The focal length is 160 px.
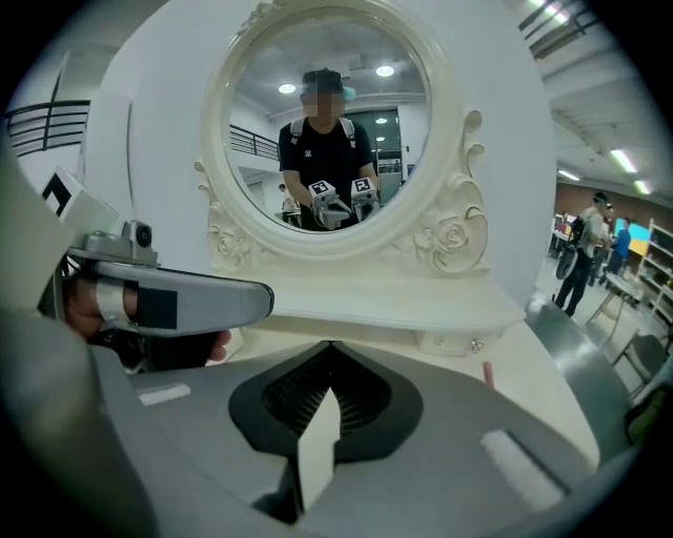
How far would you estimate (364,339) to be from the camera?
29.0cm

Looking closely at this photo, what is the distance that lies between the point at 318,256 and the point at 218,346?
0.772ft

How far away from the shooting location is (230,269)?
0.395 meters

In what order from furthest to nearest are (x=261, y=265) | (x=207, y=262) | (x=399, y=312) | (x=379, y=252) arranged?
(x=207, y=262), (x=261, y=265), (x=379, y=252), (x=399, y=312)

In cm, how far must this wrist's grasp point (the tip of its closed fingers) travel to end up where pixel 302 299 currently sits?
18.5

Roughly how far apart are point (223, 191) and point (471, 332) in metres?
0.545

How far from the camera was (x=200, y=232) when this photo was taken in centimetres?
42.3

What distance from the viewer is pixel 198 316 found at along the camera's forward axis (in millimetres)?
61

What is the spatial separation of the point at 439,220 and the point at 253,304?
11.72 inches

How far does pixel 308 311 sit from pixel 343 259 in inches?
4.74

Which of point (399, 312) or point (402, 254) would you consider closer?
point (399, 312)

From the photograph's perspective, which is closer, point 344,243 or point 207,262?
point 344,243

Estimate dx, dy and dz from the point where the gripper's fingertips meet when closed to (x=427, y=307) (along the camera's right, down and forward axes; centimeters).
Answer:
(15.4, 1.4, 12.0)

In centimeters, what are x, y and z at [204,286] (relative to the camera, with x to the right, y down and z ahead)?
(-6.2, 1.0, 6.4)

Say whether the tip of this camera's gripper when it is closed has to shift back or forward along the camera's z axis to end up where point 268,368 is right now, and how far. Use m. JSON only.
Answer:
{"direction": "back", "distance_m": 0.045}

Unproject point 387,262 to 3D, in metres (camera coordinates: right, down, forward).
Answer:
(0.105, -0.006, 0.304)

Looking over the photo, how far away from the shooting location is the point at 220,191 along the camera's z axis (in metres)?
0.296

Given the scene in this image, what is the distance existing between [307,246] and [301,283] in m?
0.086

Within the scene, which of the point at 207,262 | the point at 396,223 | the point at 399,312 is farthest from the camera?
the point at 207,262

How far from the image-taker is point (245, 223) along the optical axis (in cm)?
31.7

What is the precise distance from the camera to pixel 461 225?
0.234m

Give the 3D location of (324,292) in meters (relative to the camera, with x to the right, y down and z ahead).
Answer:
(-0.019, 0.052, 0.300)

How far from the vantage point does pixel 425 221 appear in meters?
0.254

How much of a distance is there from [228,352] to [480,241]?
532 mm

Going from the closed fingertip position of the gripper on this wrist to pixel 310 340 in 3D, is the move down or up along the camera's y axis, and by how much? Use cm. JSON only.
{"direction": "down", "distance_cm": 9.9}

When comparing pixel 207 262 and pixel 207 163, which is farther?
pixel 207 262

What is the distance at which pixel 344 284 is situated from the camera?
12.73 inches
